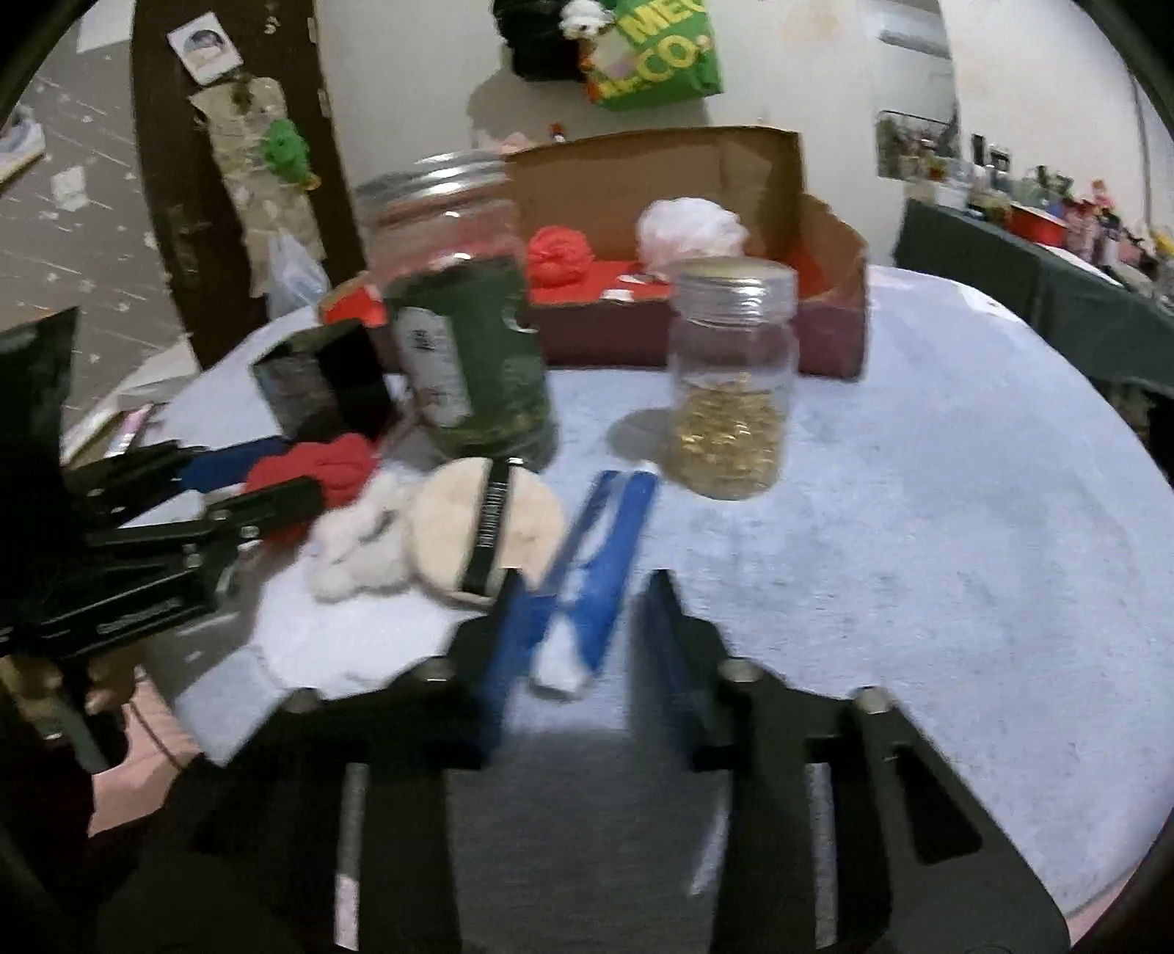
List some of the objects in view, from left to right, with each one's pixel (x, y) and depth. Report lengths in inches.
- black box: [321, 384]; 7.5 in
- white fluffy pom-pom: [359, 546]; 5.9 in
- large green glass jar: [445, 250]; 5.0 in
- red yarn ball: [559, 256]; 14.6 in
- blue and white tube: [579, 602]; 4.4 in
- cardboard box: [600, 187]; 15.8 in
- white fluffy pom-pom: [669, 231]; 13.0 in
- glass jar with gold contents: [734, 348]; 5.0 in

